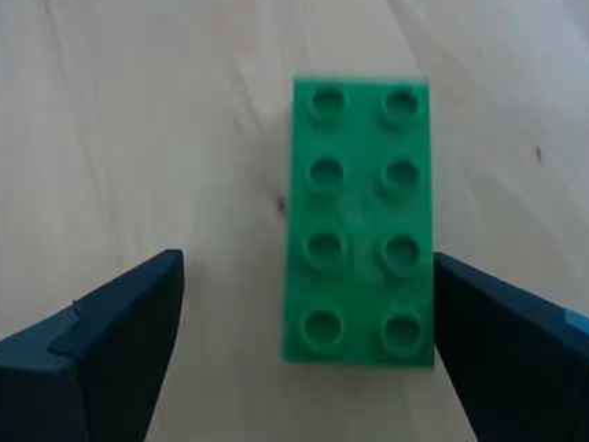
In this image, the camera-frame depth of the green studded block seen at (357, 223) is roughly 4 inches.
